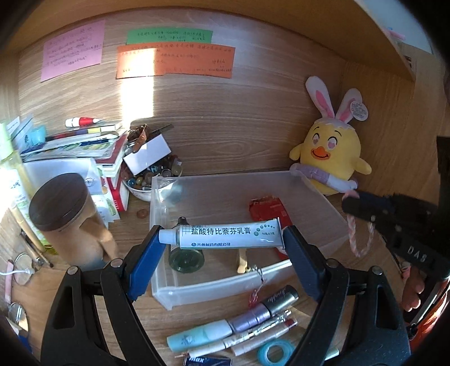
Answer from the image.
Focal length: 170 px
Q: If this photo were flipped top-to-bottom, would the white ointment tube be to the left or right of the yellow plush chick?
A: left
Q: Swinging the camera to the left, is the yellow plush chick lost from view earlier or later than the middle of the current shot?
A: earlier
Q: As the camera sees it, on which side, right or left, is the green bottle at <185, 258> free to be touched without a sideways swipe also catching the red packet at <268, 208>?
A: left
